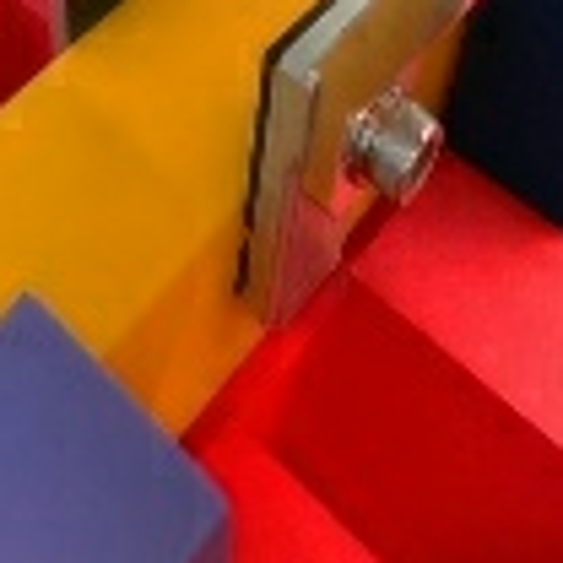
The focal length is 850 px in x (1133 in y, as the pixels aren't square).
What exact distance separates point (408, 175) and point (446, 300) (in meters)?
0.056

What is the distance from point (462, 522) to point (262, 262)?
0.071m

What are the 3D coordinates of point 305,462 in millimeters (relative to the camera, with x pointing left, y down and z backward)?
(-5, 31, -194)

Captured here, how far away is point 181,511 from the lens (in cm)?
7.6

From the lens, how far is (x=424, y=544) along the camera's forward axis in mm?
183

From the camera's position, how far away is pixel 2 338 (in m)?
0.083

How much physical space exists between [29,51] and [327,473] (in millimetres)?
105

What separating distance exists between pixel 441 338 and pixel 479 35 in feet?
0.144

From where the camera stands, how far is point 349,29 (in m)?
0.111

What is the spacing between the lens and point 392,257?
0.169 metres

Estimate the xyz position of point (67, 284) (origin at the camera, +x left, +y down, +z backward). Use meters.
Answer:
(0.029, 0.000, -0.113)

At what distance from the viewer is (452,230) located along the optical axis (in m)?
0.174

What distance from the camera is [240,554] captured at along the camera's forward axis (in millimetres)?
135

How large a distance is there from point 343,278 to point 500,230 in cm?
3.1

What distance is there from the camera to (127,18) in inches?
5.54

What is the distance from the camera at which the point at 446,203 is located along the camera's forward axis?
0.582ft

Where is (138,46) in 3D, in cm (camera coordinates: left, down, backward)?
(2.3, -2.9, -13.8)

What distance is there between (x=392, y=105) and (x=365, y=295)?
55 mm
